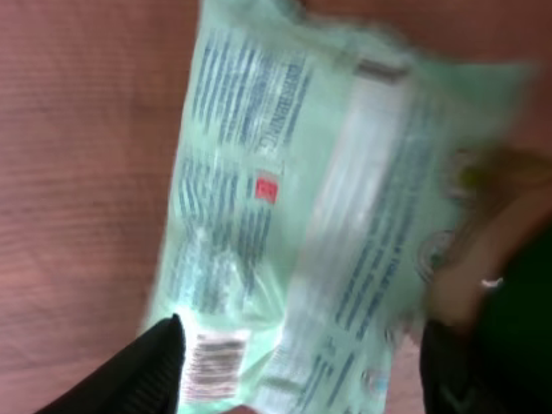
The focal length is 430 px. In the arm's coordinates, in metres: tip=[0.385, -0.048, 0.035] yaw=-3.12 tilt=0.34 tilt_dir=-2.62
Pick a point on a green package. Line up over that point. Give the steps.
Green package: pixel (334, 121)
Where the gripper would land: (265, 267)
Offset right in the image ≈ 0.021 m
Offset up in the image ≈ 0.043 m
Image right, in the arm's axes = (cos(yaw), sin(yaw)) = (cos(-3.12), sin(-3.12)) = (-1.000, -0.022)
Image up, in the arm's axes = (-sin(yaw), cos(yaw)) = (0.022, -1.000)
Move = offset right × image right + offset up × image up = 0.021 × (-1.000, -0.022) + 0.043 × (0.022, -1.000) = (-0.020, -0.043) m
New position = tip + move = (0.385, -0.048) + (-0.020, -0.043) = (0.365, -0.091) m
Distance to move = √((-0.020)² + (-0.043)²) = 0.047 m
Lined up before moving (within 0.02 m)? 0.047 ≥ 0.02, so no
